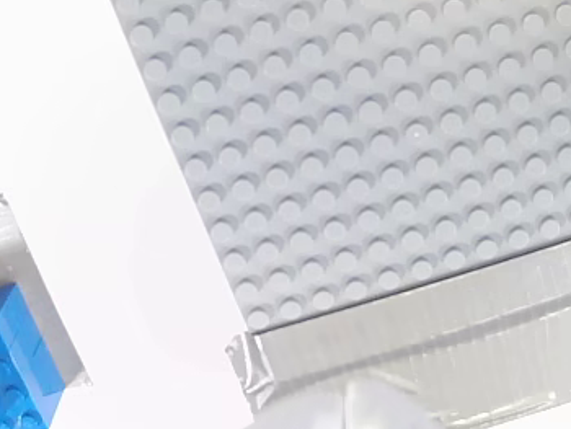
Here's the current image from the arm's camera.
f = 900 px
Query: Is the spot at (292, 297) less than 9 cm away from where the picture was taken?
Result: Nope.
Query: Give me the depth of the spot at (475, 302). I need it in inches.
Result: 8 in.
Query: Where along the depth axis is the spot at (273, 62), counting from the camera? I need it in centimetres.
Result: 19 cm.
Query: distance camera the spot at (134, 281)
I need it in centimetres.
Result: 21 cm.
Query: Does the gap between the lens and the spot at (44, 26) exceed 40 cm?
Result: Nope.
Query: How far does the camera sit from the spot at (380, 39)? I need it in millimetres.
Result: 189 mm.
